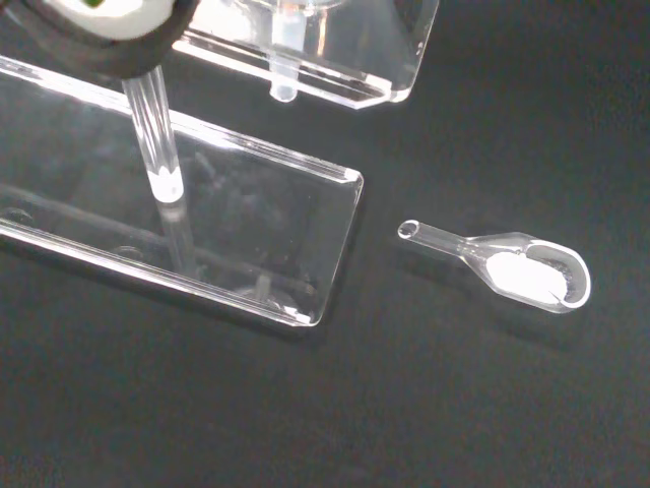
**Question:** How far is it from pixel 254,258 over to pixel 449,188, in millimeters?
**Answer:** roughly 124 millimeters

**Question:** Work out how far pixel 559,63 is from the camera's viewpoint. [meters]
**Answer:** roughly 0.417 meters

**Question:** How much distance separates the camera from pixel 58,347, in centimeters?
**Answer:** roughly 30.4 centimeters

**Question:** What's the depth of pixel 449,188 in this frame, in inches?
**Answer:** roughly 14.5 inches

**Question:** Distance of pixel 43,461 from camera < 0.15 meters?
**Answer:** no

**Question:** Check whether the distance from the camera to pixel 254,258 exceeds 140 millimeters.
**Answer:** yes

